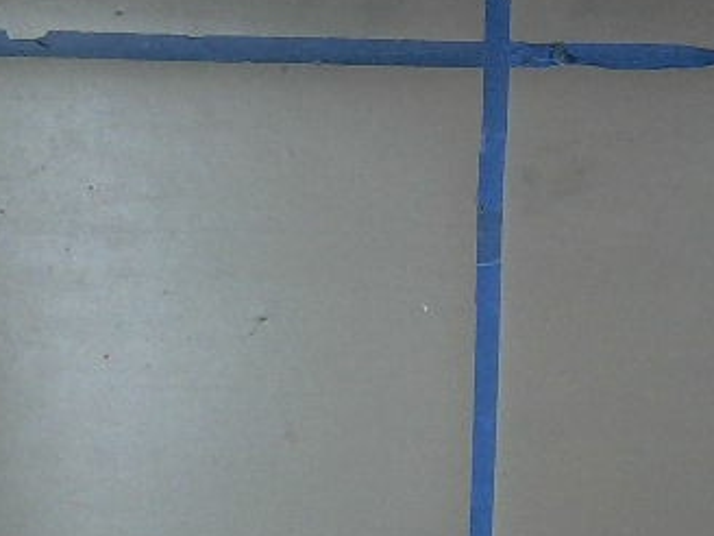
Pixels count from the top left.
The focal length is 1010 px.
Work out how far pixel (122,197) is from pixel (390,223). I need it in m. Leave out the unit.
0.108

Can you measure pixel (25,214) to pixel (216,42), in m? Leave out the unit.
0.106

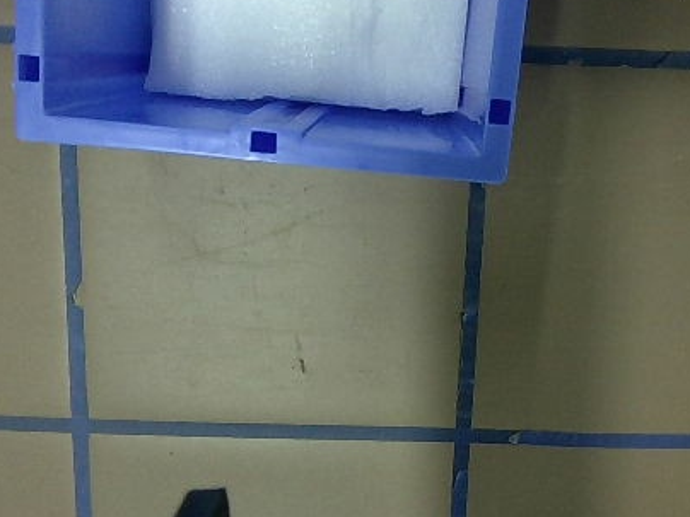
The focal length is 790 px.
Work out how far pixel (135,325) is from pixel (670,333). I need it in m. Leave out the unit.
0.329

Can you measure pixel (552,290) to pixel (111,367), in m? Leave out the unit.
0.275

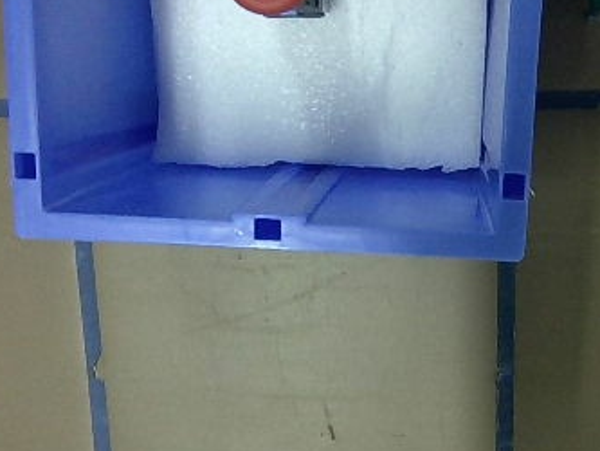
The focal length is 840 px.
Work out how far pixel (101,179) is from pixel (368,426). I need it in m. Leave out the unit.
0.215

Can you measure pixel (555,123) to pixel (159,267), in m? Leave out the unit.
0.236

